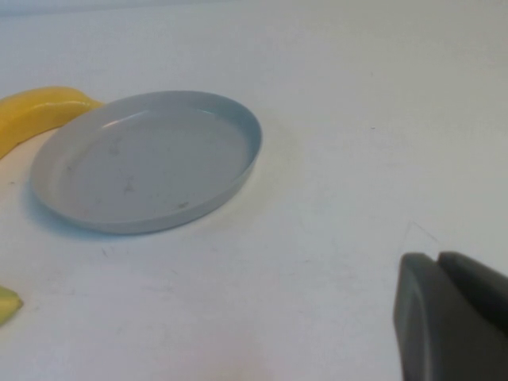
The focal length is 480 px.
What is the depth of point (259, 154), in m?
0.423
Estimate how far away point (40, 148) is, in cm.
41.9
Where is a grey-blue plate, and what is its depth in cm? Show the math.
Pixel: (147, 159)
Edge pixels: (31, 189), (261, 137)
Size in pixels = sqrt((261 - 31)**2 + (189 - 137)**2) = 236 px
Real size ~ 19.2 cm
Depth = focal length * real size / size in pixels = 480 * 19.2 / 236 = 39.1 cm
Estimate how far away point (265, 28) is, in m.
0.667
